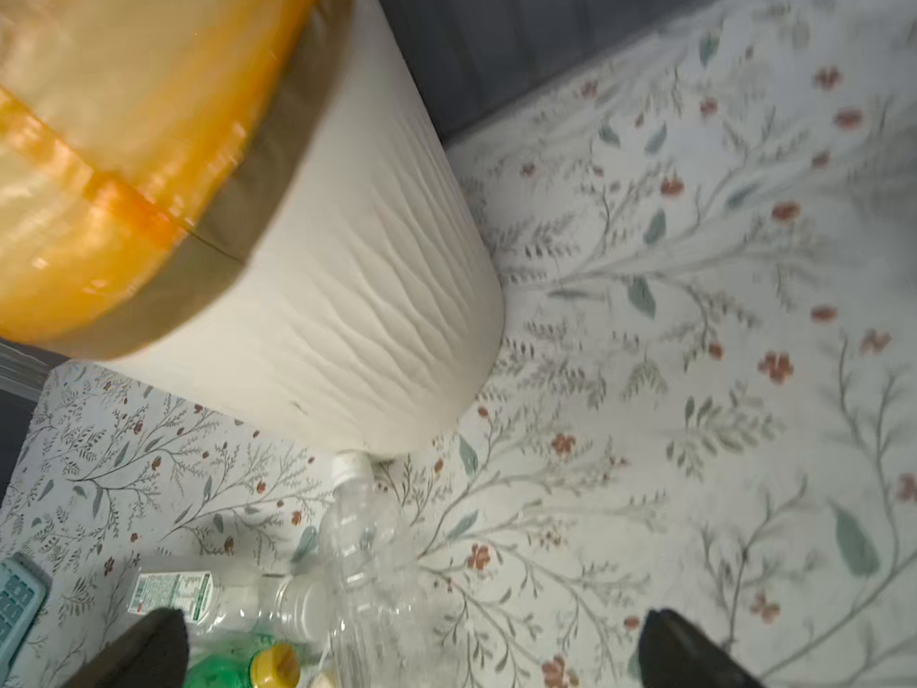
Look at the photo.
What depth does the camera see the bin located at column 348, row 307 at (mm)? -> Around 229 mm.
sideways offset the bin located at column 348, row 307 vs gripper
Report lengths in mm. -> Around 29 mm to the left.
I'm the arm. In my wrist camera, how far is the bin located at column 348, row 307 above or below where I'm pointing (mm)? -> Offset is 9 mm up.
